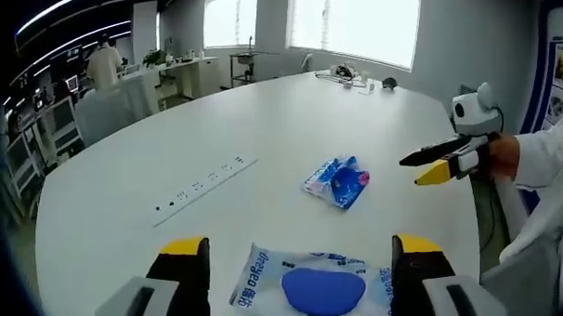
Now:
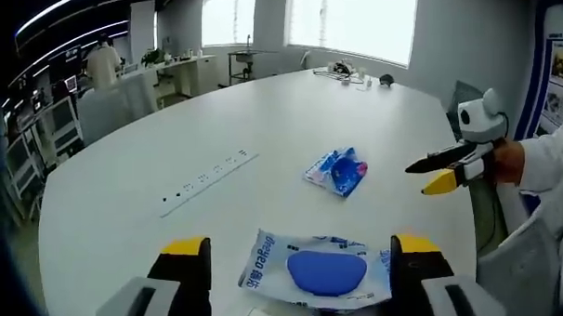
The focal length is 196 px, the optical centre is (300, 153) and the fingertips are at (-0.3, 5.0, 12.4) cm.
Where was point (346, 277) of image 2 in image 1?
[344, 297]
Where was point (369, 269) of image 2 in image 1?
[368, 288]
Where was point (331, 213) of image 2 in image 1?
[329, 226]
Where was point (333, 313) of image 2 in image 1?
out of view
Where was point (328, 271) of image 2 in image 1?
[324, 291]
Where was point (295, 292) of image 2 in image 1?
[289, 312]
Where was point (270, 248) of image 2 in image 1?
[264, 265]
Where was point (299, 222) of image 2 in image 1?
[296, 236]
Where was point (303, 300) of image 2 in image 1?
out of view
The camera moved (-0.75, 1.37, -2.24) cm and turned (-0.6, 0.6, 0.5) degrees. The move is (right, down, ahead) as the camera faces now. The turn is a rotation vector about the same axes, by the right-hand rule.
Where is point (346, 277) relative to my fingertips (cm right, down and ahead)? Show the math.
Match in image 1: (344, 297)
Lens distortion: too large to triangulate
Depth by eye ~ 21.8 cm
Right of the camera ~ 6.1 cm
Down from the camera ~ 16.5 cm
Offset = (right, down, depth) - fingertips = (6.1, 16.5, 21.8) - (-0.3, 5.0, 12.4) = (6.4, 11.5, 9.4) cm
Would closing now pinch that exact spot? no
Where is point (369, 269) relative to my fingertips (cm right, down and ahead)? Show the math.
Match in image 1: (368, 288)
Lens distortion: too large to triangulate
Depth by eye ~ 23.4 cm
Right of the camera ~ 9.8 cm
Down from the camera ~ 16.6 cm
Offset = (right, down, depth) - fingertips = (9.8, 16.6, 23.4) - (-0.3, 5.0, 12.4) = (10.1, 11.6, 11.0) cm
Would closing now pinch that exact spot? no
